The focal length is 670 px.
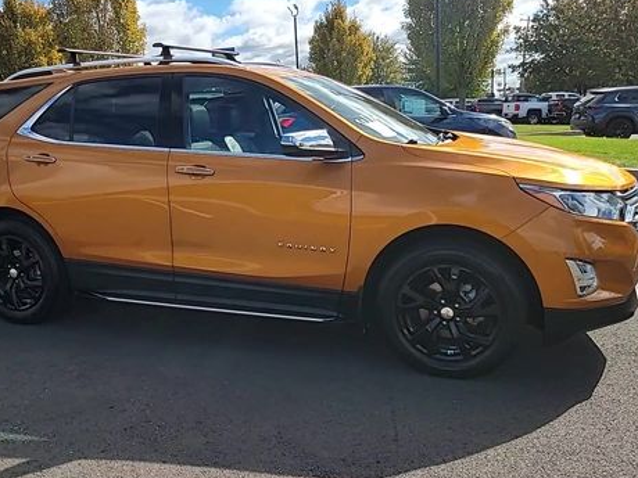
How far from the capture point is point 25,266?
4.78m

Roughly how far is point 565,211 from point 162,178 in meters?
2.41

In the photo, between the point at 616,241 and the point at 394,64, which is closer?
the point at 616,241

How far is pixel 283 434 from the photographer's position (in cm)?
331

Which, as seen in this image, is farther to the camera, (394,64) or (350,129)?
(394,64)

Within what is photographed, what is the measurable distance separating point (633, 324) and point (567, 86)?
56.6 meters

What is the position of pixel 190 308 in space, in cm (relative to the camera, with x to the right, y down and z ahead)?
(-85, 46, 437)

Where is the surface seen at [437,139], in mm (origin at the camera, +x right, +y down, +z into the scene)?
(802, -678, 4613)

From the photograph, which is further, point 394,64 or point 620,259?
point 394,64

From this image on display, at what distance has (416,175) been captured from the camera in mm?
3854

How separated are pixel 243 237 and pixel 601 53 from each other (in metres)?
53.1

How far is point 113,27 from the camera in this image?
24.2 metres

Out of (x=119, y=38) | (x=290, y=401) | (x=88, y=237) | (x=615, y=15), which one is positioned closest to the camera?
(x=290, y=401)

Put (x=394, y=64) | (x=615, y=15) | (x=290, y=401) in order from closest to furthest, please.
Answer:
(x=290, y=401) → (x=615, y=15) → (x=394, y=64)

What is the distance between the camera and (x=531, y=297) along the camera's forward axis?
12.5 feet

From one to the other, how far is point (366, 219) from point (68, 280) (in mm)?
2252

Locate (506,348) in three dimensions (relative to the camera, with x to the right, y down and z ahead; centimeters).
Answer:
(105, 62, 382)

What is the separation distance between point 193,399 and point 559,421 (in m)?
1.92

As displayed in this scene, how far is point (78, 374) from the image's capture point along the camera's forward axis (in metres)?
4.03

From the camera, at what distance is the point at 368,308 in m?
4.06

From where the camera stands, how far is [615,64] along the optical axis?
50935mm

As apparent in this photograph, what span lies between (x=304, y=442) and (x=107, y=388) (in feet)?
4.31

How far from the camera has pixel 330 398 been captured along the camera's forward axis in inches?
146
